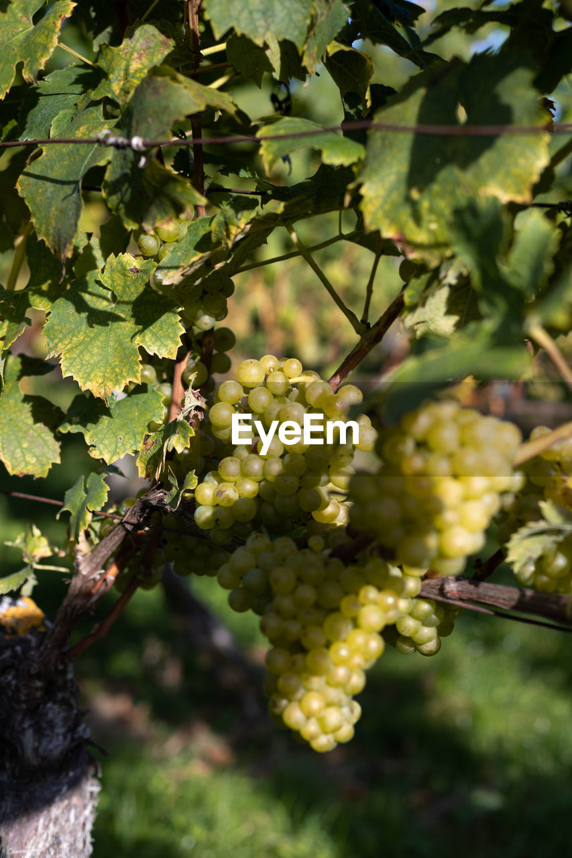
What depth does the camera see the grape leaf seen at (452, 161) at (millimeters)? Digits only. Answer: 637
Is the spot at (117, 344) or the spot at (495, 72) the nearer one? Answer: spot at (495, 72)
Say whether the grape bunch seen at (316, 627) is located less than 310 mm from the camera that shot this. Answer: no
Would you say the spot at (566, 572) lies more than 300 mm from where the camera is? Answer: yes
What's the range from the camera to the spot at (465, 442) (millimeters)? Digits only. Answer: 597
